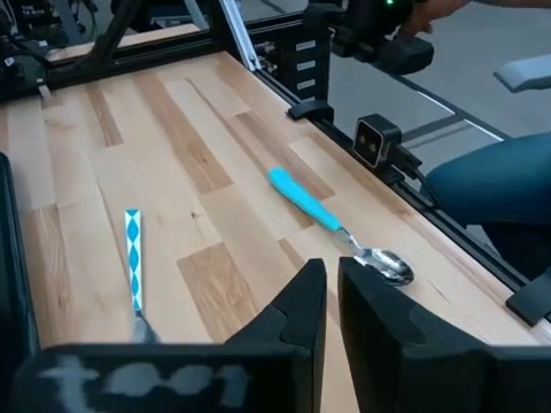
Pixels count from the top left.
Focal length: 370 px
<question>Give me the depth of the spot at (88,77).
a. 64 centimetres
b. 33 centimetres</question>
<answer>a. 64 centimetres</answer>
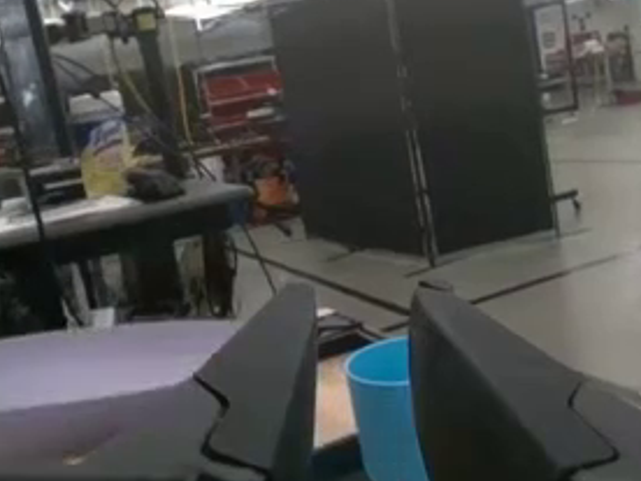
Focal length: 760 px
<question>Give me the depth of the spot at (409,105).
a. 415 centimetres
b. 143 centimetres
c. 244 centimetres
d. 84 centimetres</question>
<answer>a. 415 centimetres</answer>
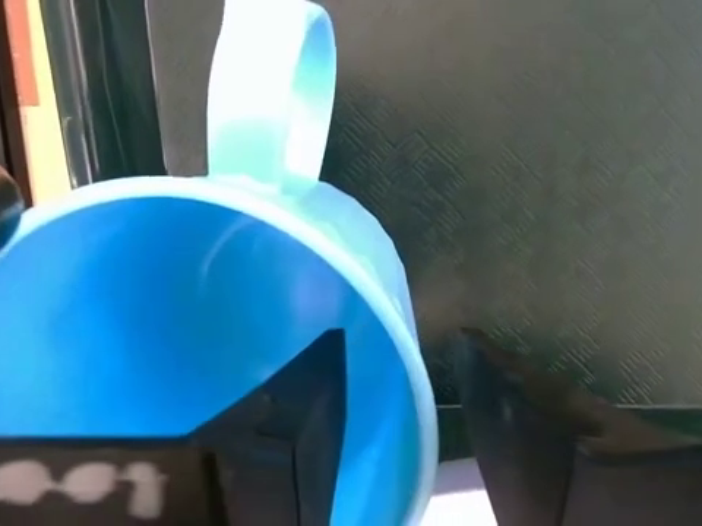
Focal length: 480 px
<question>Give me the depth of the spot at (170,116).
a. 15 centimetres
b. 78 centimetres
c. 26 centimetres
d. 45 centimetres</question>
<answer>a. 15 centimetres</answer>
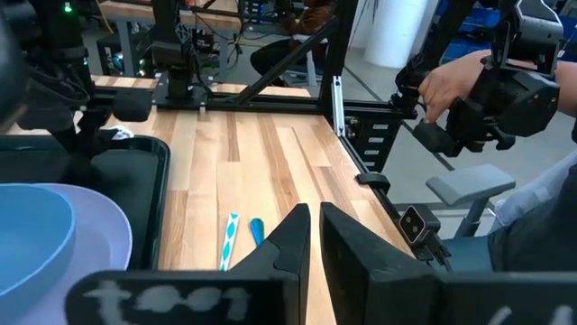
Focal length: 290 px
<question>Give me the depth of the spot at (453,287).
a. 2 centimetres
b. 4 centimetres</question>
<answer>b. 4 centimetres</answer>
